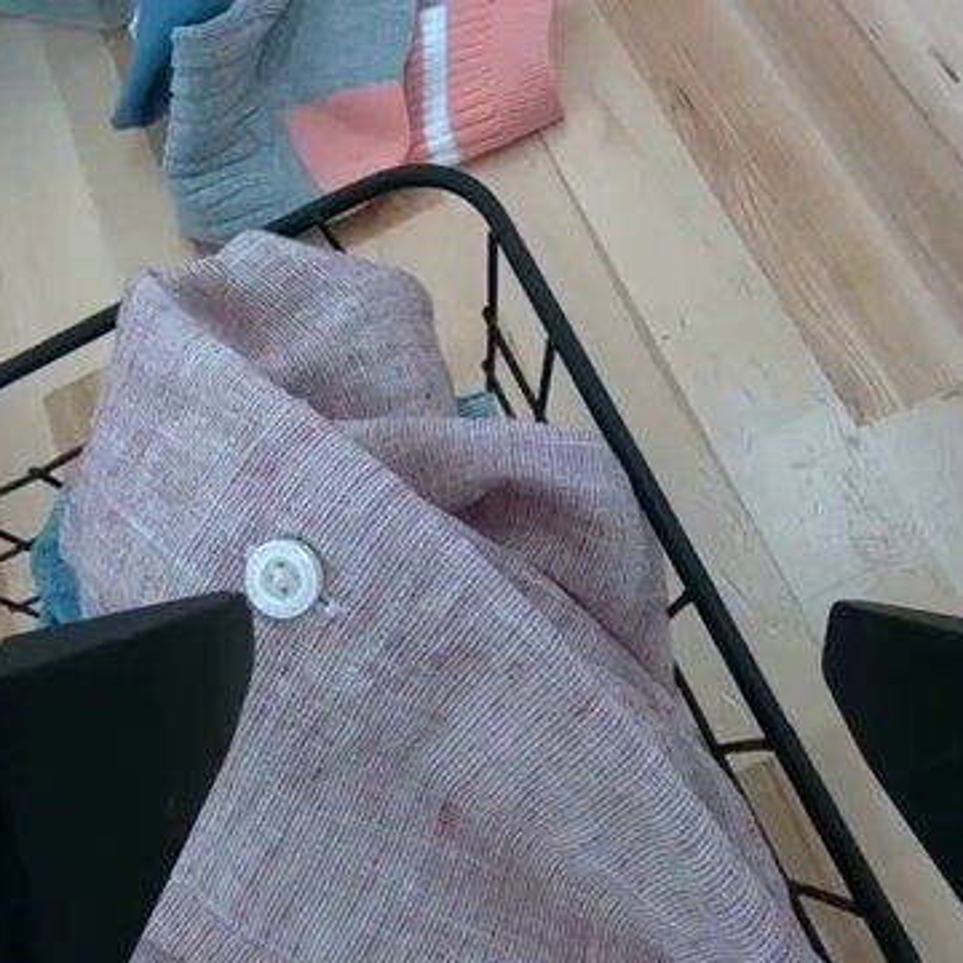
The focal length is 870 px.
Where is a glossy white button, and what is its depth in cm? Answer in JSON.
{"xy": [284, 571], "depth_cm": 14.3}
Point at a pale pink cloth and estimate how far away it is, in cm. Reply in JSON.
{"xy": [474, 806], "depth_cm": 14.9}
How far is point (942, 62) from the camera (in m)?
0.313
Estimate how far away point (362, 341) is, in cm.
18.0
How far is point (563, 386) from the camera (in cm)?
30.9
